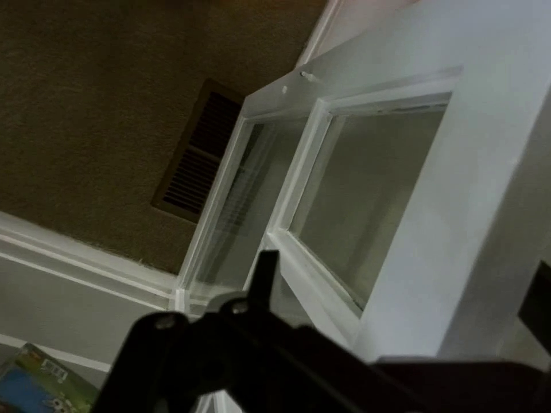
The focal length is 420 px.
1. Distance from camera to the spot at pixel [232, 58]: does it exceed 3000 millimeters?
nope
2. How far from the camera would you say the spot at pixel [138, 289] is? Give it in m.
1.01
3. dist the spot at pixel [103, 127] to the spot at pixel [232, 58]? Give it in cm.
35
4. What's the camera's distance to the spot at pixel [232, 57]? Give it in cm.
107
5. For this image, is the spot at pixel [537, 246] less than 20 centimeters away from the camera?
yep
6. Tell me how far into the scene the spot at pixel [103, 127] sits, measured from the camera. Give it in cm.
103
